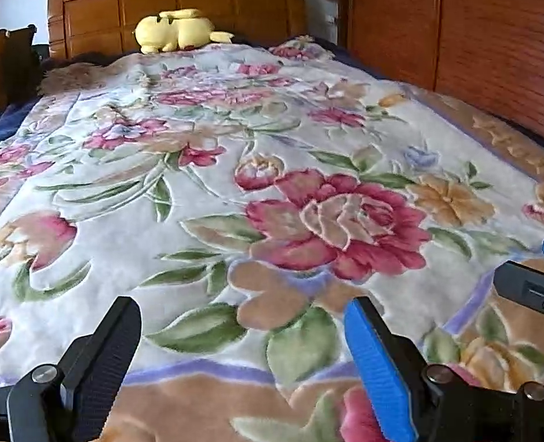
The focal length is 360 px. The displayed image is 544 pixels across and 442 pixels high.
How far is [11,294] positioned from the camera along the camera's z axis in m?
0.33

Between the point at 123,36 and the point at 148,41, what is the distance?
24.1 centimetres

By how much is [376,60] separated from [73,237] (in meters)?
1.41

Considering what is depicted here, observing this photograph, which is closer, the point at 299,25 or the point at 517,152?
the point at 517,152

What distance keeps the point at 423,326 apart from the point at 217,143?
0.52m

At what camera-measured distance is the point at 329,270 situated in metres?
0.39

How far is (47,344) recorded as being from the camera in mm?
282

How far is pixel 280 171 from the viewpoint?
59.4cm

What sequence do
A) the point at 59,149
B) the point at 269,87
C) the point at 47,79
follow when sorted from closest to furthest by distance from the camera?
the point at 59,149
the point at 269,87
the point at 47,79

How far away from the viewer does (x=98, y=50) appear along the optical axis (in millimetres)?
1478

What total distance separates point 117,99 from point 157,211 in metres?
0.71

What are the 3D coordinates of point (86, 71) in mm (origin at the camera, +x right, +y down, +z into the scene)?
(-789, -646, 1294)

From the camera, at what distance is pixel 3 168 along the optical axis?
62.6 centimetres

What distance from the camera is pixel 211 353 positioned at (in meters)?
0.29

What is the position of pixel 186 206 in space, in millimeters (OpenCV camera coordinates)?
(-121, -20, 498)

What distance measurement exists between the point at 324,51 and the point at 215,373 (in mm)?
1583

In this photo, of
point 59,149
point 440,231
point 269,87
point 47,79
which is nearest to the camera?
point 440,231

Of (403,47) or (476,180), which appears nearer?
(476,180)

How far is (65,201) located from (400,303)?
0.50 metres

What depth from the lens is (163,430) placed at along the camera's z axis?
8.74 inches

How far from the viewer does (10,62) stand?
0.95m

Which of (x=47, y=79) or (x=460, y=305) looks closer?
(x=460, y=305)

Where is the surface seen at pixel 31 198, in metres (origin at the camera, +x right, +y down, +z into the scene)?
(-0.407, -0.038, 0.510)
